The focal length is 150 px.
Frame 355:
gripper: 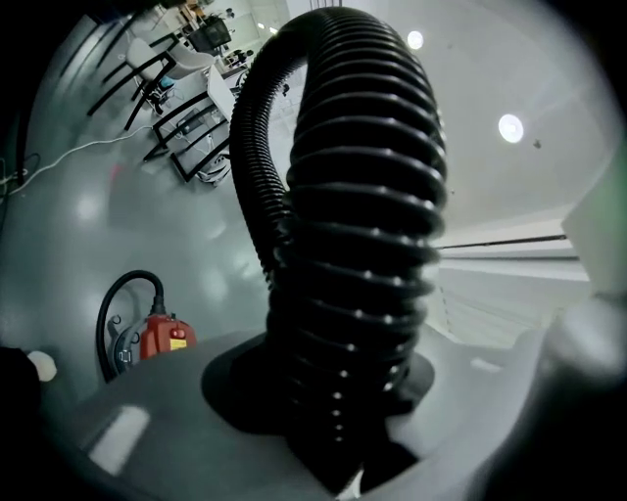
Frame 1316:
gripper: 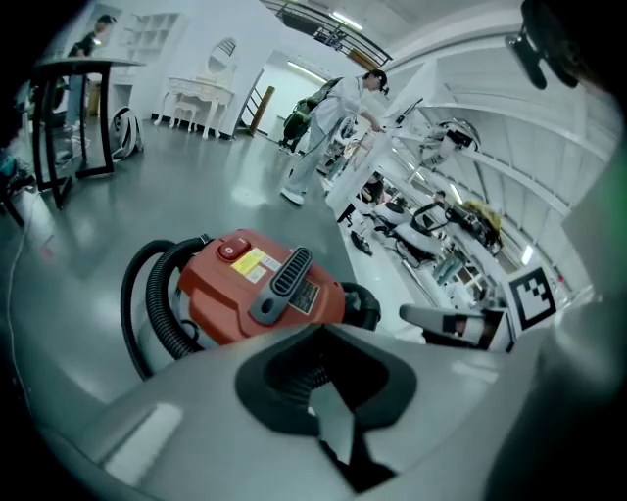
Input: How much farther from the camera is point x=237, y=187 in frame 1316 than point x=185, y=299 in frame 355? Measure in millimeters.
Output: 343 mm.
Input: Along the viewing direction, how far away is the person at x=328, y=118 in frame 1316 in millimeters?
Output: 1110 mm.
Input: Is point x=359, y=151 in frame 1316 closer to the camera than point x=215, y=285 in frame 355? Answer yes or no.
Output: No.
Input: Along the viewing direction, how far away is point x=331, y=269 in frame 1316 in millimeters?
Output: 1018 mm.
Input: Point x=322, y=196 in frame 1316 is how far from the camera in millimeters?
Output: 2074 mm.
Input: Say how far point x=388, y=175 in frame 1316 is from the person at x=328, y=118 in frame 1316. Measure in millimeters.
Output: 786 mm.
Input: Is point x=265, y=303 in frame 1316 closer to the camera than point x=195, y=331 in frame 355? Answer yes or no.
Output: Yes.
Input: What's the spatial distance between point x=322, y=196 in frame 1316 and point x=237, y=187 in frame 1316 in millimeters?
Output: 1246 mm.
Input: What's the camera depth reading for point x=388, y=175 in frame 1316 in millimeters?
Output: 1159 mm.
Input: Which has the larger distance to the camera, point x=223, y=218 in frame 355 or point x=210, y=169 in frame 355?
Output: Point x=223, y=218 in frame 355.
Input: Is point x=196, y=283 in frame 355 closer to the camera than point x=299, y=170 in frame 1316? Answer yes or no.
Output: Yes.
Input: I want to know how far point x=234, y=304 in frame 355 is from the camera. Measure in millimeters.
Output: 1247 mm.
